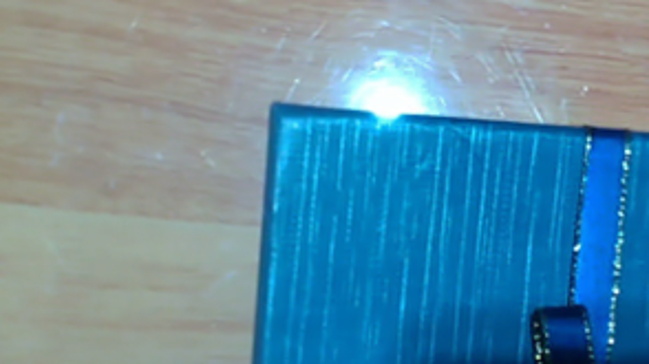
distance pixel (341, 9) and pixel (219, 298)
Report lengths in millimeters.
102
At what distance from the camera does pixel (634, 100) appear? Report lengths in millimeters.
321
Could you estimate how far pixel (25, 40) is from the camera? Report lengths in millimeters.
338
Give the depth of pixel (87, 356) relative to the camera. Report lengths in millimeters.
329
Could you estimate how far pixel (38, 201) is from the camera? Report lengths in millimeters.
334
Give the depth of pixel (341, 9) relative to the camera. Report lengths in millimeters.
331
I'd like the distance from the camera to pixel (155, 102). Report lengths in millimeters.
333
